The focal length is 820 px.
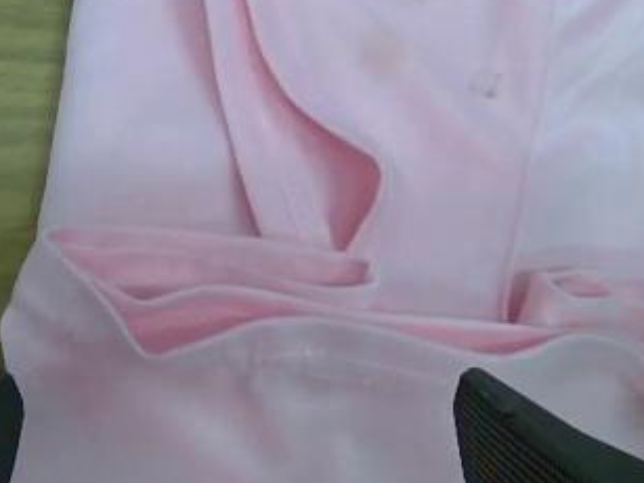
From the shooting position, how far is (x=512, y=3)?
278 mm

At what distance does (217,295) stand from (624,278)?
0.475 feet

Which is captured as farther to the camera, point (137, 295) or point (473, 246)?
point (473, 246)

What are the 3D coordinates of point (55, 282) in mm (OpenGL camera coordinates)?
(-64, -10, -194)

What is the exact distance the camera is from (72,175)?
216mm

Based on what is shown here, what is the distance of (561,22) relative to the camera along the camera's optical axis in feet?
0.939

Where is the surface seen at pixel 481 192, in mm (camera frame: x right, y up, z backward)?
(51, 16, -271)

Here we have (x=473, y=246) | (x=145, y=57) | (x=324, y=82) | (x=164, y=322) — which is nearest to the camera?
(x=164, y=322)

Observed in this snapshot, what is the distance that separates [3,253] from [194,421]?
6.6 centimetres

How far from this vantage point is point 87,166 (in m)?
0.218

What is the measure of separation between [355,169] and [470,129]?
0.045 m

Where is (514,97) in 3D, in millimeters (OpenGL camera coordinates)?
(63, 47, -277)

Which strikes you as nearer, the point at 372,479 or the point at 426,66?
the point at 372,479

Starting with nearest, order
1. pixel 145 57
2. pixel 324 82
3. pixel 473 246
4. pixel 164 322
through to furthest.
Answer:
pixel 164 322 → pixel 145 57 → pixel 324 82 → pixel 473 246

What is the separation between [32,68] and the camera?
213 mm

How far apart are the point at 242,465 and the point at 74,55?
0.390ft

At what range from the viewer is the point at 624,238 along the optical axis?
0.296 m

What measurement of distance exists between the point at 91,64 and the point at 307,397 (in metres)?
0.107

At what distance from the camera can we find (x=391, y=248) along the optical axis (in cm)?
25.5

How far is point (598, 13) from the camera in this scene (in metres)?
0.293

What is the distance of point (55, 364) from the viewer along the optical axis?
0.200 m

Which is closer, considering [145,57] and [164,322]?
[164,322]

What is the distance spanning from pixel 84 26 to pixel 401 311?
124 mm
